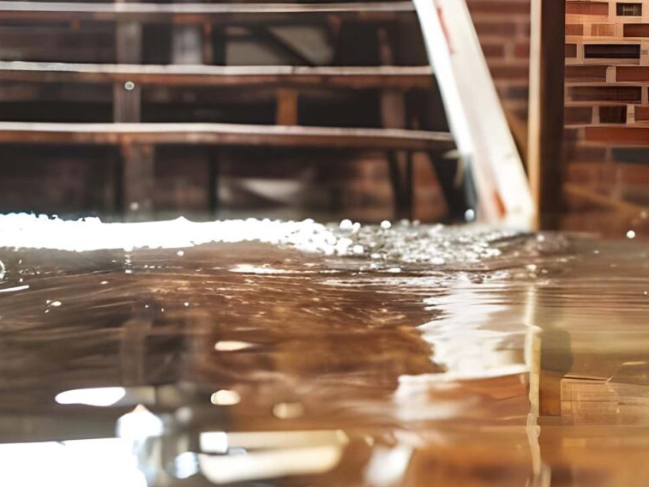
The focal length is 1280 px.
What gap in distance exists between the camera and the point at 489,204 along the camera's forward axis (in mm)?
2692

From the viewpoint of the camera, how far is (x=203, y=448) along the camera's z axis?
48 centimetres

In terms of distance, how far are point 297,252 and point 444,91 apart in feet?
4.57

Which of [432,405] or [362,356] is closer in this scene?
[432,405]

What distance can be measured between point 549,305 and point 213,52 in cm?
298

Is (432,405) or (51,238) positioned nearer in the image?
(432,405)

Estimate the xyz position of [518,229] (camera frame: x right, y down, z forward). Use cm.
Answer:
(34, -2, 231)

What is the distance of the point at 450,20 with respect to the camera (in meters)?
3.10

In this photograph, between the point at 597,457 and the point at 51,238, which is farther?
the point at 51,238

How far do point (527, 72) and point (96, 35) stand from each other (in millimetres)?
1585

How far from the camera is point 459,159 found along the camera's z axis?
121 inches

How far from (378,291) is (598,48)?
12.7ft

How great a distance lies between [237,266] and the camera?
1.44 m

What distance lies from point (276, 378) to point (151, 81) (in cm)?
259

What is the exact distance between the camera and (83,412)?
0.56 m

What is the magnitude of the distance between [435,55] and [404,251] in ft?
4.73

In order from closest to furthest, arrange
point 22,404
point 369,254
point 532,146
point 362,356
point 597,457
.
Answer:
point 597,457
point 22,404
point 362,356
point 369,254
point 532,146

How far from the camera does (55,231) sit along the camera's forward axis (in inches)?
81.5

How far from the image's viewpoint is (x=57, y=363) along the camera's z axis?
0.71m

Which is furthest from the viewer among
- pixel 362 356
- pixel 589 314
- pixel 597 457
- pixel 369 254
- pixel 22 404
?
pixel 369 254

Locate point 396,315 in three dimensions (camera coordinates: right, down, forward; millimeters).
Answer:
(53, 54, 970)

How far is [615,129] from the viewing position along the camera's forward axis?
481cm

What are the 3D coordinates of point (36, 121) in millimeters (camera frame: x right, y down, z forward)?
(-886, -374, 3886)
